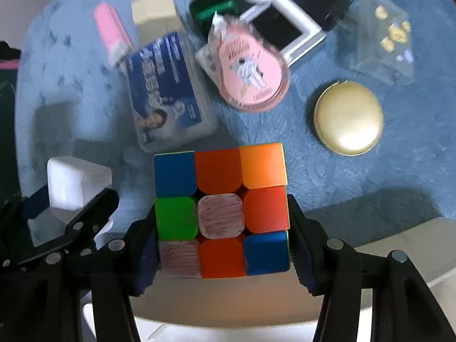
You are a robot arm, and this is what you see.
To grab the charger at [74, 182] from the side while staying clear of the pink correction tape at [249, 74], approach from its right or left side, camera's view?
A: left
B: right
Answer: A
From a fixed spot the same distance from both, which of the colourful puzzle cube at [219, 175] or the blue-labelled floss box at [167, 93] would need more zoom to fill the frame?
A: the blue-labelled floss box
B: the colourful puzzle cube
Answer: B
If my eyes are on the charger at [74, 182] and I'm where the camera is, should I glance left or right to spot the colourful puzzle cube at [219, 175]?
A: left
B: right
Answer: B
